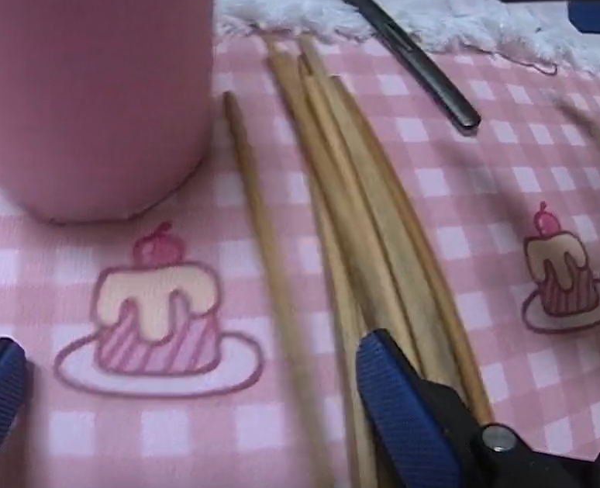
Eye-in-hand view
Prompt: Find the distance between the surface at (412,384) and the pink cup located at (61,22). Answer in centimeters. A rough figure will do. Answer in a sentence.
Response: The direct distance between the surface at (412,384) and the pink cup located at (61,22) works out to 10 cm.

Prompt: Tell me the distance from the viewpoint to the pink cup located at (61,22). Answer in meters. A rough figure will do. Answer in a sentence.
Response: The z-distance from the camera to the pink cup located at (61,22) is 0.08 m.

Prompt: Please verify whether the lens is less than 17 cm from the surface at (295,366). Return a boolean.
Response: true

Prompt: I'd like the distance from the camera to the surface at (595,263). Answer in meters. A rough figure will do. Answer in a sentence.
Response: Relative to the camera, the surface at (595,263) sits at a depth of 0.17 m.

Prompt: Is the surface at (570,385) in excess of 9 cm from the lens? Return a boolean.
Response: true

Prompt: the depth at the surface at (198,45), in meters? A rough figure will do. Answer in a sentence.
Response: The distance between the lens and the surface at (198,45) is 0.11 m.

